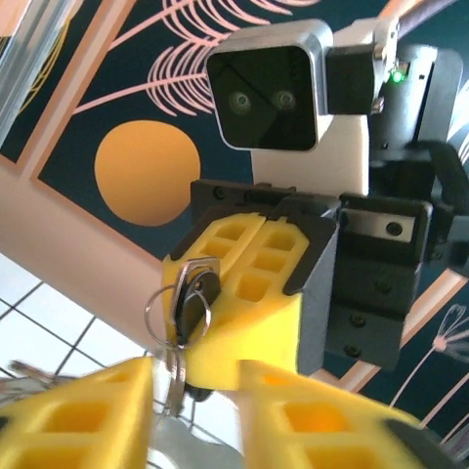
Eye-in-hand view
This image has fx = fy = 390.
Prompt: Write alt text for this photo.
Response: A robot gripper with yellow fingers holds a ring of keys in front of a dark patterned wall, with another gripper's yellow fingertips blurred in the foreground.

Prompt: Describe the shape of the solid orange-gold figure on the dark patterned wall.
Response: It is a round, roughly circular disc.

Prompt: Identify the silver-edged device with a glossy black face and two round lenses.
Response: It is a camera mounted on the robot gripper.

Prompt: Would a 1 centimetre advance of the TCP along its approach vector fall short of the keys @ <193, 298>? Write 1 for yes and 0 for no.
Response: 1

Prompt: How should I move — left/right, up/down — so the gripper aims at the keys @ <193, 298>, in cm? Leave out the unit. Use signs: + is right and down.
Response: 0.0, -0.6

